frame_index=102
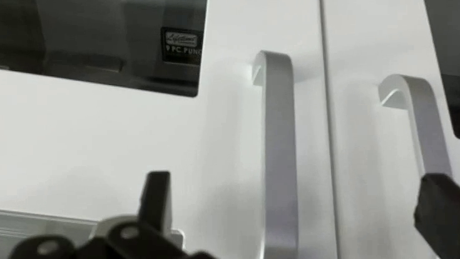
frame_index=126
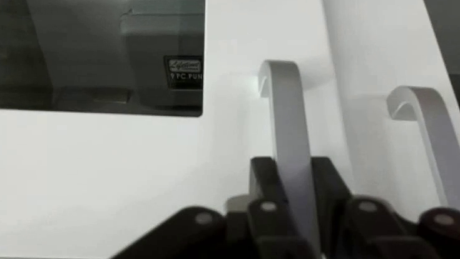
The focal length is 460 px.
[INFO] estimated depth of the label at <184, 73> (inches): 17.5
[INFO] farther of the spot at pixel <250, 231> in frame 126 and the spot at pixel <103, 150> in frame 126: spot at pixel <103, 150> in frame 126
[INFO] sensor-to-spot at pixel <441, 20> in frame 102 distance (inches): 17.2
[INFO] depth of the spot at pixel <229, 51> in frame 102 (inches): 9.2
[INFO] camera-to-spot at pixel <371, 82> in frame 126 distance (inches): 9.5
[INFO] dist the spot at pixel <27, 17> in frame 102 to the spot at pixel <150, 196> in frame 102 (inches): 14.4
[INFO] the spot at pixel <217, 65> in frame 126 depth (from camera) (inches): 9.0
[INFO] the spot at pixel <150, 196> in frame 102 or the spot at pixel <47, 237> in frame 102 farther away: spot at pixel <150, 196> in frame 102
